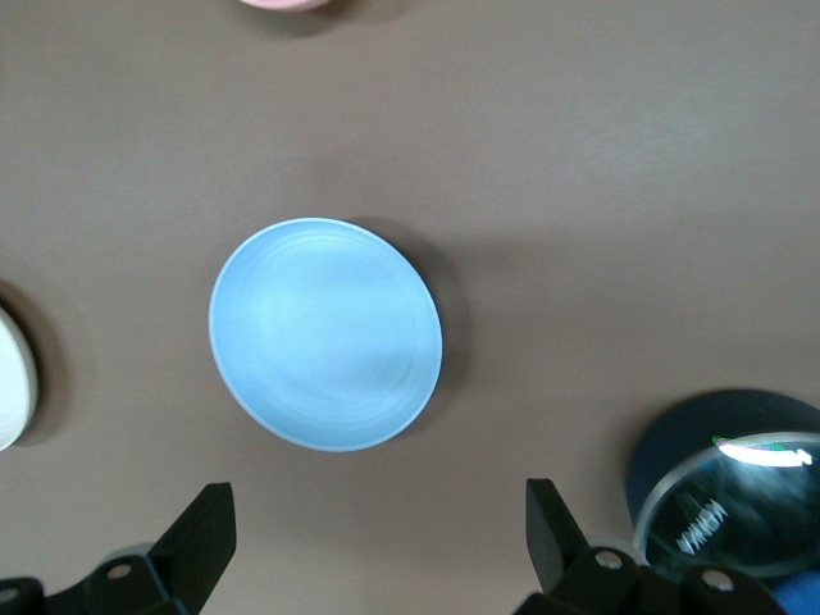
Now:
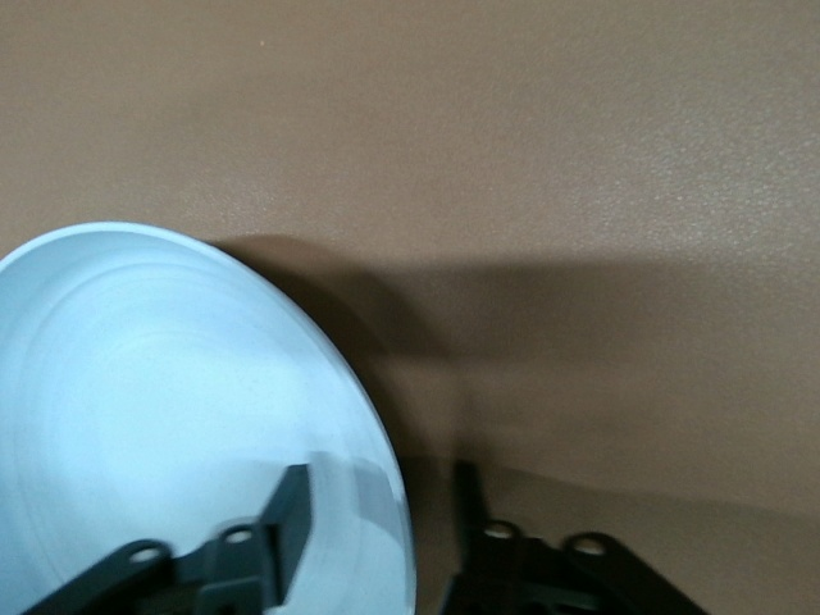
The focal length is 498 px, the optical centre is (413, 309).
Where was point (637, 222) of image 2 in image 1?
[513, 202]
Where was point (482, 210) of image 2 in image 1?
[457, 201]
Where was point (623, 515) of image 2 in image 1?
[519, 310]
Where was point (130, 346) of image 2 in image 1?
[296, 275]
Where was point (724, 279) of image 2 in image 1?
[543, 220]
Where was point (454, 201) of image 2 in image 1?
[445, 198]
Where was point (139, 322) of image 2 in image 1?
[302, 263]
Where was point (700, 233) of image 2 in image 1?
[534, 205]
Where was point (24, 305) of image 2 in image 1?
[249, 260]
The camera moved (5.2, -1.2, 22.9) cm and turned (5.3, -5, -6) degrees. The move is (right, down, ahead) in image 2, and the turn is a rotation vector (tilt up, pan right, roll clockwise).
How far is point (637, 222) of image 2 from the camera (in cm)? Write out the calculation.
Same point in image 1: (513, 202)
Lens distortion: small
With the camera's turn undone = (513, 202) rotated by (-5.3, 5, 6) degrees = (566, 261)
Shift in x = 566 - 637 = -71 px
Pixels from centre = 566 - 413 = 153 px
Depth = (focal length * move right - pixels from centre * move ahead) / shift = (498 * 5.2 - 153 * 22.9) / (-71) = (2589.6 - 3503.7) / (-71) = -914.1 / (-71) = 12.9 cm
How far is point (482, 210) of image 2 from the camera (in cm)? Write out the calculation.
Same point in image 1: (457, 201)
Lens distortion: small
With the camera's turn undone = (457, 201) rotated by (-5.3, 5, 6) degrees = (509, 255)
Shift in y = 255 - 210 = 45 px
Pixels from centre = 255 - 309 = -54 px
Depth = (focal length * move down - pixels from centre * move ahead) / shift = (498 * (-1.2) - (-54) * 22.9) / 45 = (-597.6 - (-1236.6)) / 45 = 639 / 45 = 14.2 cm
